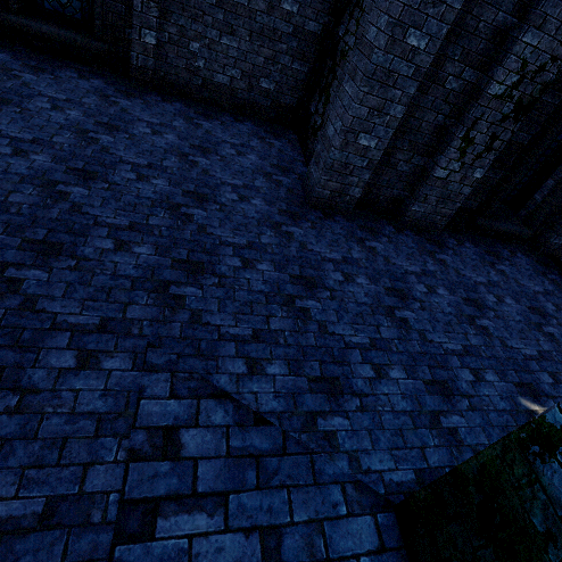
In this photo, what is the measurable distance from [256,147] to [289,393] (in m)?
5.21

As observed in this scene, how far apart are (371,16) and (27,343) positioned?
5.66 m

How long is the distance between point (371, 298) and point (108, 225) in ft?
11.6

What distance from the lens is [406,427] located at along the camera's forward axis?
390 cm

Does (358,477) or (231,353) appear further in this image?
(231,353)

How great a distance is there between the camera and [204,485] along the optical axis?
3.05m

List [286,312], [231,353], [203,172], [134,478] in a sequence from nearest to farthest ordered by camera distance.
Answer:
[134,478]
[231,353]
[286,312]
[203,172]

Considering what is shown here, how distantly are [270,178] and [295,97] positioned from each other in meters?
2.75

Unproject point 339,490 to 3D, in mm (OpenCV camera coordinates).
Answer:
(521, 1793, 3295)

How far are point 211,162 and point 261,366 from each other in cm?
396

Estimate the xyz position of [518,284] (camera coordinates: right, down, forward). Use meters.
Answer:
(4.59, 0.06, 6.73)

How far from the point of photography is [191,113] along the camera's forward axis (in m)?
7.38

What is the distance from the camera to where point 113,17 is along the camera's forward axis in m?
6.77

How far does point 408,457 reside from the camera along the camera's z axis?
145 inches

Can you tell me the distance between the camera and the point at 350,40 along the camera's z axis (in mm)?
6065

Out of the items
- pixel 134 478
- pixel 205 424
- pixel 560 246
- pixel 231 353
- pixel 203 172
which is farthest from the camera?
pixel 560 246

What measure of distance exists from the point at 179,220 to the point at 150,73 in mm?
4308

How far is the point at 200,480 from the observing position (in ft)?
10.1

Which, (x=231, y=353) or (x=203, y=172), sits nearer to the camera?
(x=231, y=353)

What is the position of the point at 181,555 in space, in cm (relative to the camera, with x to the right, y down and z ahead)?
(-66, 185, 273)

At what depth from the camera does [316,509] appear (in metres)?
3.16

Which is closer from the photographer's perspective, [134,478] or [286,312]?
[134,478]

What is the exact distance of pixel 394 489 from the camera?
11.2 ft
